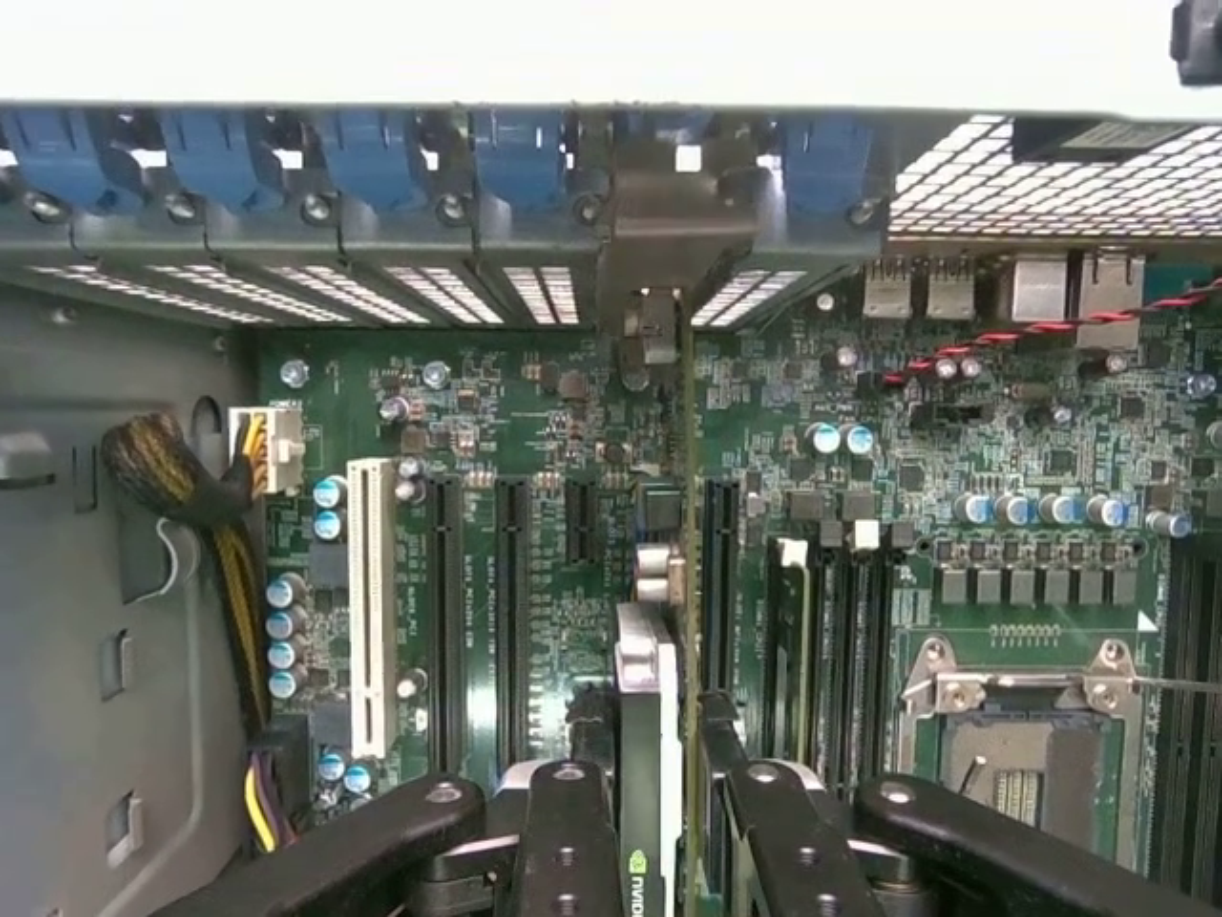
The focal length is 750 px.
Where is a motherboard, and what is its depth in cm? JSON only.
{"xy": [930, 549], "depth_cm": 22.7}
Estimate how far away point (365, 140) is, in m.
0.10
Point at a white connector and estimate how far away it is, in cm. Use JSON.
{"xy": [371, 476], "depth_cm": 20.9}
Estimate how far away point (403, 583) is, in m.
0.22
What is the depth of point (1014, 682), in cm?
22.1
